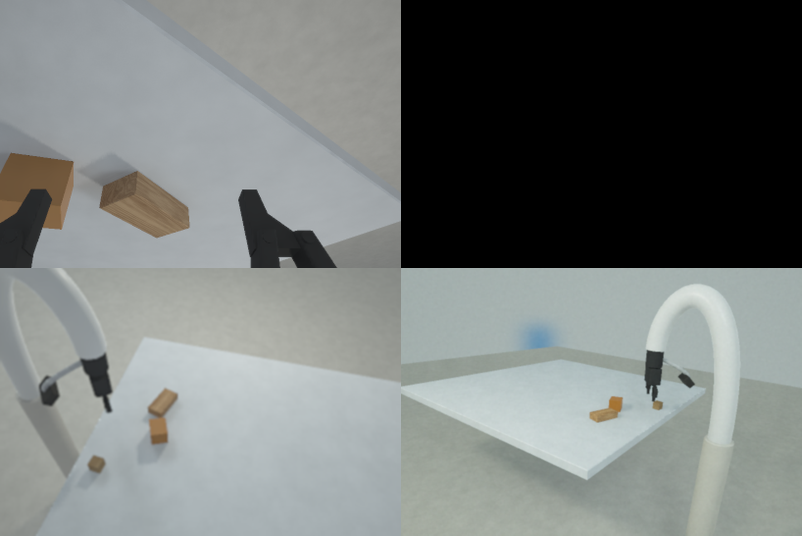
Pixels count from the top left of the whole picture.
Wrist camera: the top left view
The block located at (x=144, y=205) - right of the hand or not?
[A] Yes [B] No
[B]

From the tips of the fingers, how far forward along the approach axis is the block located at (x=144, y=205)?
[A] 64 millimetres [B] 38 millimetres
[A]

